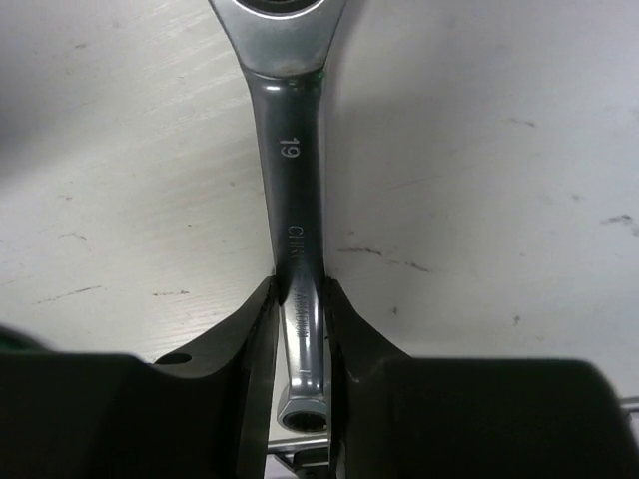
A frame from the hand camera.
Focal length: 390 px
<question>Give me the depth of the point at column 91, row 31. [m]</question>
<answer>0.096</answer>
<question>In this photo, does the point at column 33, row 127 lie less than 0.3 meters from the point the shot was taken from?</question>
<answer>Yes</answer>
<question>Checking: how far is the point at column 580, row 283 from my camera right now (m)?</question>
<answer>0.149</answer>
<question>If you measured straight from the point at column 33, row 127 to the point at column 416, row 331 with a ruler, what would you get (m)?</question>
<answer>0.156</answer>
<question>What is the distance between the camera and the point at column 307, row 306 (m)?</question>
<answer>0.151</answer>
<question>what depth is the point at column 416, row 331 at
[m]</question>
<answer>0.171</answer>
